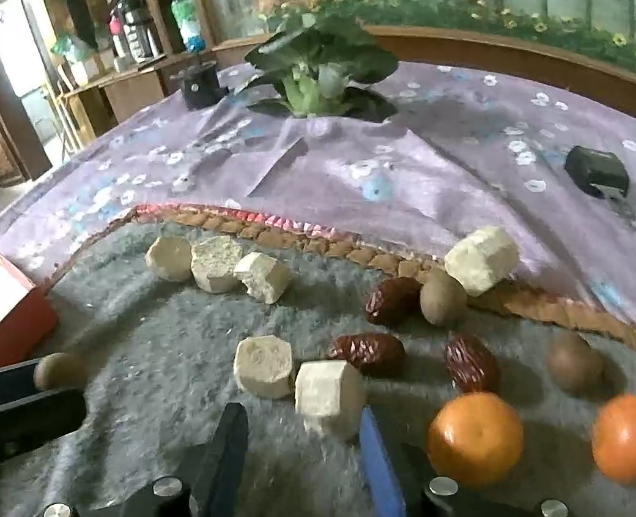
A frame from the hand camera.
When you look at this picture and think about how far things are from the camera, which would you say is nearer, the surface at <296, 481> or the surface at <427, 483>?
surface at <427, 483>
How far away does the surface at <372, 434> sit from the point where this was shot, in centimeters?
9.8
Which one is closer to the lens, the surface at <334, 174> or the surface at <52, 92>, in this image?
surface at <334, 174>
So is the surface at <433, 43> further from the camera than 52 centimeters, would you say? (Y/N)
Y
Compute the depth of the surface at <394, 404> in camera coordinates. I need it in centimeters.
14.1
